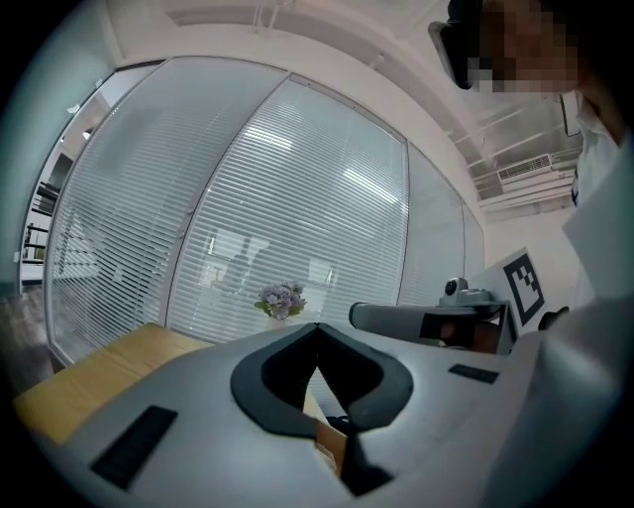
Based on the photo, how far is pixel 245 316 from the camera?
1.695ft

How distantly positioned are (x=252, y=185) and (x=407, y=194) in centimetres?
96.0

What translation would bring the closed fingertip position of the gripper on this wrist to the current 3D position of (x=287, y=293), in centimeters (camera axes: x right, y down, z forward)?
(-8.7, 5.7, 27.4)

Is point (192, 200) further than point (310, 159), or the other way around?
point (310, 159)

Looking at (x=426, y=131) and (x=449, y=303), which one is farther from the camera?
(x=426, y=131)

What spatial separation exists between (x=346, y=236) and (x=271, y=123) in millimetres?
699

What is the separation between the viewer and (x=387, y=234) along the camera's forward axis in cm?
79.4

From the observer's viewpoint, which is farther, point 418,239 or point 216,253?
point 418,239

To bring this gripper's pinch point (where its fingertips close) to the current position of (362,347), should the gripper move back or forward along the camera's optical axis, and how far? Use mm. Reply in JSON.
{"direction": "back", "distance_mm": 42}

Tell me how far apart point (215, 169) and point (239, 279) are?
46.8cm

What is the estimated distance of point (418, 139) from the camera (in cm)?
103.1

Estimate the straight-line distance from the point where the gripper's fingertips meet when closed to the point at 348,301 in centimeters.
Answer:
60.4

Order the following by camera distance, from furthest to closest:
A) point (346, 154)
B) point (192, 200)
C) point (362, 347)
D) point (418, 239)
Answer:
point (418, 239) > point (346, 154) > point (192, 200) > point (362, 347)

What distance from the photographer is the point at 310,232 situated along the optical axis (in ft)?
2.090

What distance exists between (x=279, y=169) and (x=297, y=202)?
0.590 ft

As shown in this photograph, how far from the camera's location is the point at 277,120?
0.621 m

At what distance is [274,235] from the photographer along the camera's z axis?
0.584 metres

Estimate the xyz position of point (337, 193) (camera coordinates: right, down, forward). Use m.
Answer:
(0.098, -0.284, 0.702)

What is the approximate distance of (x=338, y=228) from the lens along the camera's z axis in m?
0.685

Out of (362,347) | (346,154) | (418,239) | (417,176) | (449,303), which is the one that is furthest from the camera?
(417,176)

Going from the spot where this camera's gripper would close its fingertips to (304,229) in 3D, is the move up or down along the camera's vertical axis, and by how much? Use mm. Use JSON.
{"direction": "up", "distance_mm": 148}

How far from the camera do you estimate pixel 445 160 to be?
1.137m

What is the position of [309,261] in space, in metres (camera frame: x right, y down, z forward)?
(-0.033, 0.040, 0.623)

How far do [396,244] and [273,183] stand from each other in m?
0.733

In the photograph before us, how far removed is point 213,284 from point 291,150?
0.686 m

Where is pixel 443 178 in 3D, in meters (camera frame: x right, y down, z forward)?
(1.312, -0.769, 1.188)

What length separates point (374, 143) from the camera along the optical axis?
0.856 m
